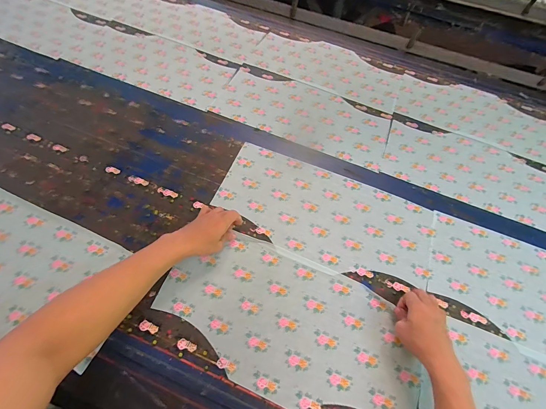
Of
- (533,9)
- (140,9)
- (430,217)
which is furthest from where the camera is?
(533,9)

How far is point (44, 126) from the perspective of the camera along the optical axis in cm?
70.0

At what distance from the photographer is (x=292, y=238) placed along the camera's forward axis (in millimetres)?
589

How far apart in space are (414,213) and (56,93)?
0.990 metres

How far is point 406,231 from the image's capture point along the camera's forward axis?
2.022ft

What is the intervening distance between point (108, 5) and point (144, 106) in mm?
597

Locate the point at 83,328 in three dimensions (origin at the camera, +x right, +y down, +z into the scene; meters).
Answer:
(-0.236, 0.155, 0.340)

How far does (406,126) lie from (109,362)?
2.917ft

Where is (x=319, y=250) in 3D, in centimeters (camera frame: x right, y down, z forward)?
(9.8, 9.9, 58.1)

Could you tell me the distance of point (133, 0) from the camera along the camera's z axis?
1.009 metres

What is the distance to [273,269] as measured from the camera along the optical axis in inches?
21.83

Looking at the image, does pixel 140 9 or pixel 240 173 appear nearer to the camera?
pixel 240 173

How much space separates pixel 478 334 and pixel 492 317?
5.2 cm

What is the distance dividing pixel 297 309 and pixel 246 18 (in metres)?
1.069

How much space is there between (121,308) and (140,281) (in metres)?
0.044

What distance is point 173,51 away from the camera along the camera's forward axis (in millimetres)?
891

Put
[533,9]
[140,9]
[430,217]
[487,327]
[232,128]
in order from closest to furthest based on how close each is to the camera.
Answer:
[487,327] < [430,217] < [232,128] < [140,9] < [533,9]

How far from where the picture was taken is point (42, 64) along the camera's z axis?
80.8 centimetres

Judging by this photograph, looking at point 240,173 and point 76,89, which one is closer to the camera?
point 240,173

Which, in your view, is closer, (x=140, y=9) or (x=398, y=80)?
(x=398, y=80)

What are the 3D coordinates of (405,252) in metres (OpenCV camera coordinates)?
(0.287, 0.105, 0.592)

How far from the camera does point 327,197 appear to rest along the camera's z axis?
646 mm

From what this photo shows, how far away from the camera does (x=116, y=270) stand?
40.2 cm
